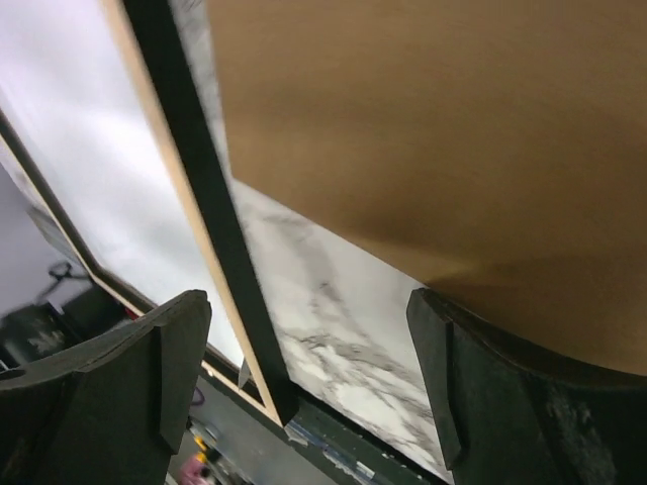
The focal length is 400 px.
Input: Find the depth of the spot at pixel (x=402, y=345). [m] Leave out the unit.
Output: 0.180
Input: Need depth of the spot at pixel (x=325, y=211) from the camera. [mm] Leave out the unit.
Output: 161
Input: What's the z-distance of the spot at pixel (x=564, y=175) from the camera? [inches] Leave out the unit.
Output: 3.7
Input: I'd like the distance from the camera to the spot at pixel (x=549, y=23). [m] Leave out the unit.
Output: 0.080
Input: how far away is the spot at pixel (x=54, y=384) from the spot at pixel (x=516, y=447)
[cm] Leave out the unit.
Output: 7.9
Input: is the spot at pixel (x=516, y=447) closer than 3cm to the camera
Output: no
